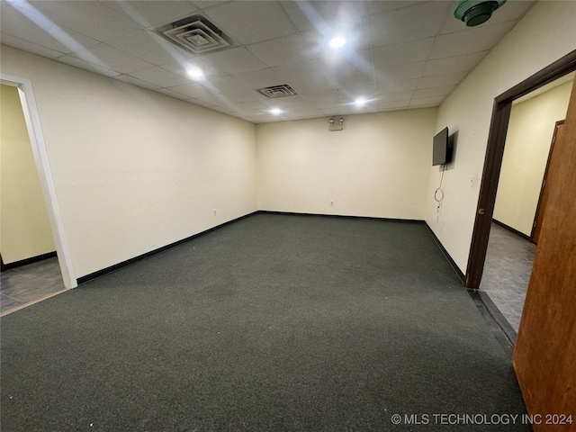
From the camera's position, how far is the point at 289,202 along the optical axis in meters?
6.65

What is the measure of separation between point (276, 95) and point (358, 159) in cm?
276

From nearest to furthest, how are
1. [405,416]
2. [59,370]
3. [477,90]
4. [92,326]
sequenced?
[405,416] → [59,370] → [92,326] → [477,90]

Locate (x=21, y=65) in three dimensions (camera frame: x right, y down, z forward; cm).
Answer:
(-267, -151, 228)

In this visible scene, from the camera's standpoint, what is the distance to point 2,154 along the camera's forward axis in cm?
320

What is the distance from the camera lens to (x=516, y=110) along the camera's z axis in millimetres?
4844

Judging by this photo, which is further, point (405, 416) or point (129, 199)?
point (129, 199)

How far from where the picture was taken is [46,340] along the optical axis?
6.43 ft

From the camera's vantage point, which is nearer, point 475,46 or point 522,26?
point 522,26

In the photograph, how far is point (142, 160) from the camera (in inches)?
139

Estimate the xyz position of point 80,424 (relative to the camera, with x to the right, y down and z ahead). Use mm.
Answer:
(-1199, 1204, 1316)

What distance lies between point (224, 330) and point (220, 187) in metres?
3.82

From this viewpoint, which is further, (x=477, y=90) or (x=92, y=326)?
(x=477, y=90)

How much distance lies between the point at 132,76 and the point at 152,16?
1544mm

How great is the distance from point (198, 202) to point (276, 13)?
3656mm

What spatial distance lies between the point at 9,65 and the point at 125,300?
8.49 feet

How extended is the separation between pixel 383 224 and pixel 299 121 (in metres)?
3.43

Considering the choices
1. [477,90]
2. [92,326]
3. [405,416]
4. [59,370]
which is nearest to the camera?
[405,416]

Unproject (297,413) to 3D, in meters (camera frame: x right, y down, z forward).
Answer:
(0.06, 1.18, 1.36)

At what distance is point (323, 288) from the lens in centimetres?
273

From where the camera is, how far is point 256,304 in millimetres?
2422

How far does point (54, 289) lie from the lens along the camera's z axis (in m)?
2.80

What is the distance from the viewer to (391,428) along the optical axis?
128 cm
